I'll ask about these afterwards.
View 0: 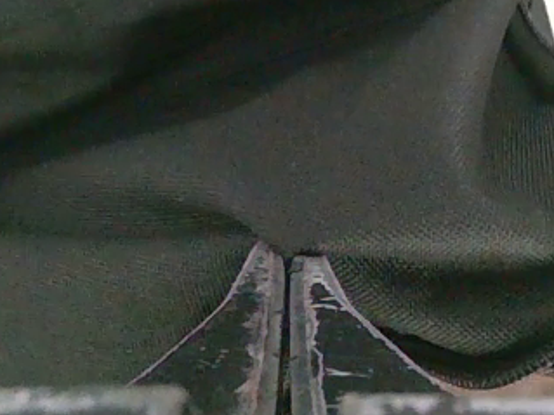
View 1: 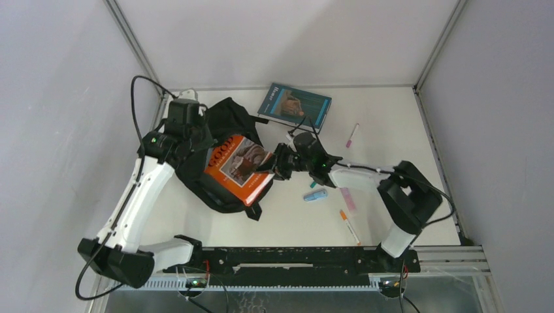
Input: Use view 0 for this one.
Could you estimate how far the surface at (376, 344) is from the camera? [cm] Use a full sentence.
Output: From the lens, the surface at (376, 344) is about 9.3 cm away.
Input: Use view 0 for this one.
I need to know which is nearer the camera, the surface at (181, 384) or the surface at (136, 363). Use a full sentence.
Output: Between the surface at (181, 384) and the surface at (136, 363), the one more in the foreground is the surface at (181, 384).
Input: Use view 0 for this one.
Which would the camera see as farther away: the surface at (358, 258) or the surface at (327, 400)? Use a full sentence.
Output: Of the surface at (358, 258) and the surface at (327, 400), the one sitting further away is the surface at (358, 258).
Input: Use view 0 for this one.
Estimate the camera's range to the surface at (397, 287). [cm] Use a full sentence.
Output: Measured from the camera, the surface at (397, 287) is 15.3 cm away.
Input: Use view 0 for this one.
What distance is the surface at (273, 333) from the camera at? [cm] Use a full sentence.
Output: The camera's distance to the surface at (273, 333) comes out to 9.9 cm.
